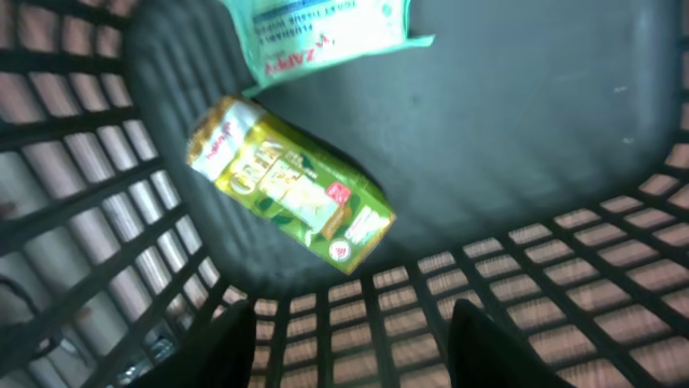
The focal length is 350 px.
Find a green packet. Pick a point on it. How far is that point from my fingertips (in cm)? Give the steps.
Where the fingertips would meet: pixel (342, 318), depth ≈ 9.5 cm
Green packet: pixel (264, 163), depth ≈ 22.2 cm
Forward = object depth − fingertip depth = 22.2 − 9.5 = 12.7 cm
Right of the fingertips ≈ -5.1 cm
Down from the fingertips ≈ -5.4 cm
Total distance = √(forward² + right² + down²) = √(12.7² + (-5.1)² + (-5.4)²) = 14.7 cm
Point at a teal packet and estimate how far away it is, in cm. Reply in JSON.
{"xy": [303, 36], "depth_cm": 20.5}
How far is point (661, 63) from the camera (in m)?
0.247
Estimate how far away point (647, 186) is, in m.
0.260
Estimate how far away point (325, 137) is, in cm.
25.5
